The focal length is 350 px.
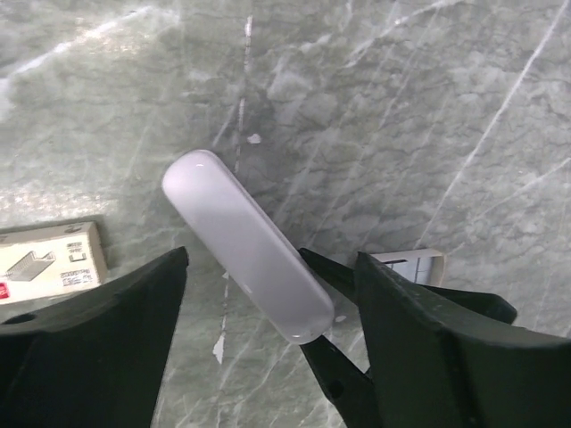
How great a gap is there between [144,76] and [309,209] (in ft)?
0.38

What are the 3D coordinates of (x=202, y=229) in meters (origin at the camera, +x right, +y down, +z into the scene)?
(-0.037, 0.006, 0.160)

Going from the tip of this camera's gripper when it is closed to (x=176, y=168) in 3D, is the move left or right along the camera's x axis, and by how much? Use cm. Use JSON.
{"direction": "left", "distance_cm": 4.3}

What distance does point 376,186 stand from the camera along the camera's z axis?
227mm

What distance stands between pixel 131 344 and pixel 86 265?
0.322 ft

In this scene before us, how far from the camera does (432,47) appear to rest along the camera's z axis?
0.21m

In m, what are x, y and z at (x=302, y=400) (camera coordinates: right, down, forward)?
(0.014, 0.143, 0.269)

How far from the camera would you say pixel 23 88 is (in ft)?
0.52

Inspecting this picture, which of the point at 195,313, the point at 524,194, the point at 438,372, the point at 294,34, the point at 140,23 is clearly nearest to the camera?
the point at 438,372

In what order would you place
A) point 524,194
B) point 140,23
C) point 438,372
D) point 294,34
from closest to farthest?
point 438,372 < point 140,23 < point 294,34 < point 524,194

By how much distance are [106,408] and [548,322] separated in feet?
1.24

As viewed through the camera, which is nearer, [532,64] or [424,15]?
[424,15]

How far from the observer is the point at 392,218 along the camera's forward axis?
23.8cm

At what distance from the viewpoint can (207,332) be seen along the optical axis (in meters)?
0.23

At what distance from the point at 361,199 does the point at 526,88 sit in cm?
13.8

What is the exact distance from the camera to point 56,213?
0.18m

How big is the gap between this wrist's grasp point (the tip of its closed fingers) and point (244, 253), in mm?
20

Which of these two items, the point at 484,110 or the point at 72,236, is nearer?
the point at 72,236

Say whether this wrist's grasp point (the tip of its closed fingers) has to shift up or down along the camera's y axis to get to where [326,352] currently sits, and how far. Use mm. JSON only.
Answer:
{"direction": "down", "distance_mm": 48}

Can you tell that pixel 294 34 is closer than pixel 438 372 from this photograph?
No

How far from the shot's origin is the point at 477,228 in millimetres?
262

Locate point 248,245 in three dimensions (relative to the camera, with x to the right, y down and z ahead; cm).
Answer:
(-1.7, 1.4, 16.4)

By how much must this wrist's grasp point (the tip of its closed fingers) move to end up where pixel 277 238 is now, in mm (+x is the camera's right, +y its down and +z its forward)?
(2, -7, 18)

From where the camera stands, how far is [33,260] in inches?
6.62

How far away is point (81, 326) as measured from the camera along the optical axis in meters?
0.07

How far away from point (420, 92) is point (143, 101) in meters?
0.16

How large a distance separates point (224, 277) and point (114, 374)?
130 mm
